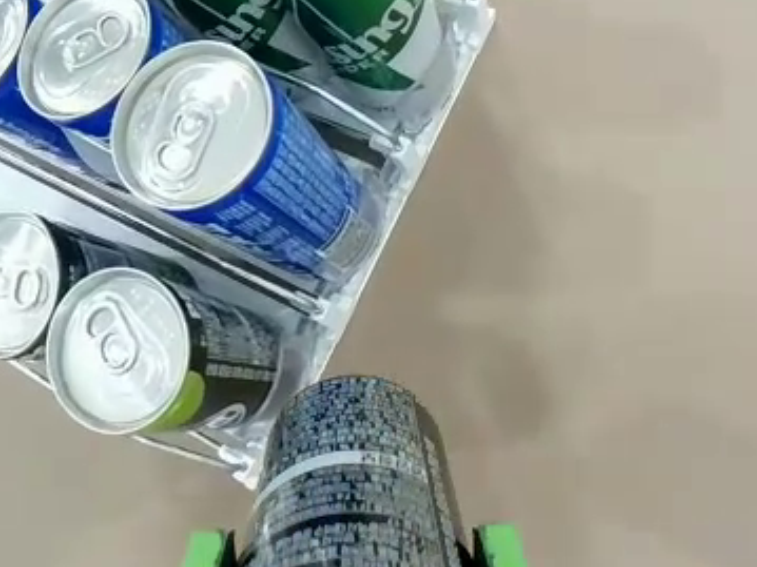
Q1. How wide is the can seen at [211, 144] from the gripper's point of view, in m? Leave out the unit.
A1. 0.047

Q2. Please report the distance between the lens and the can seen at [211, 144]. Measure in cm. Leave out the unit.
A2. 21.0

